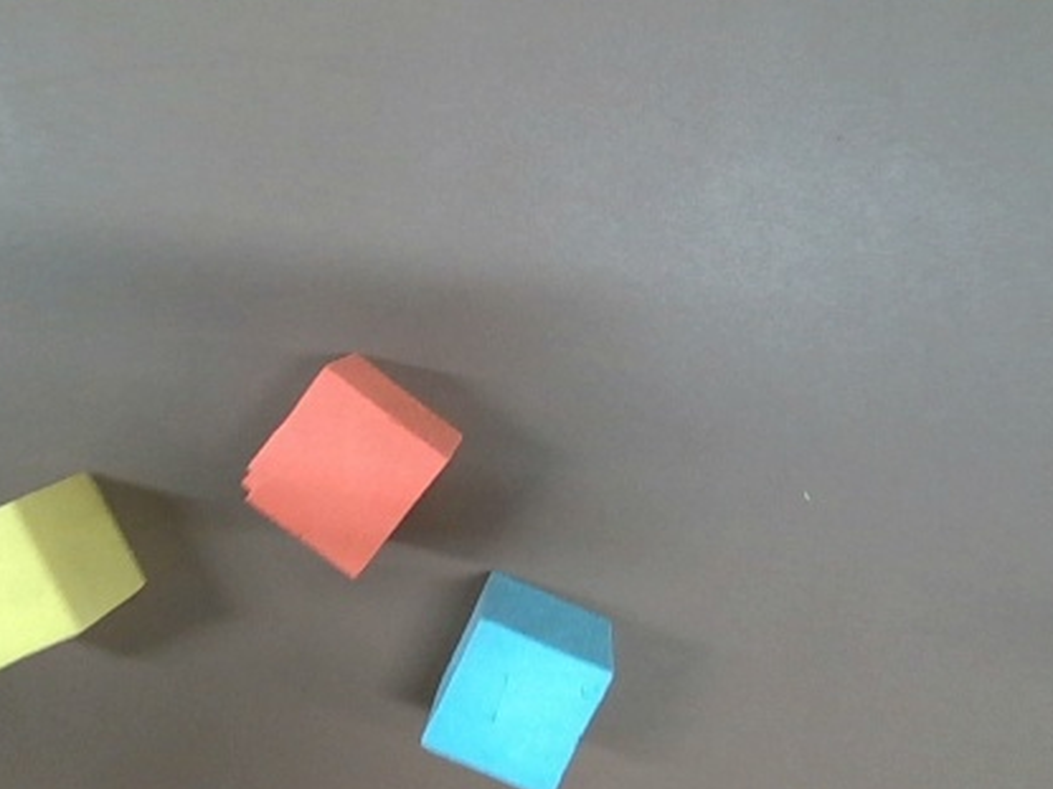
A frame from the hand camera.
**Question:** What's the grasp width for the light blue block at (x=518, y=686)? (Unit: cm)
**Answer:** Just about 6.2 cm.

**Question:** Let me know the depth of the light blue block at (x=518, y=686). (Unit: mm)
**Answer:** Roughly 391 mm from the viewpoint.

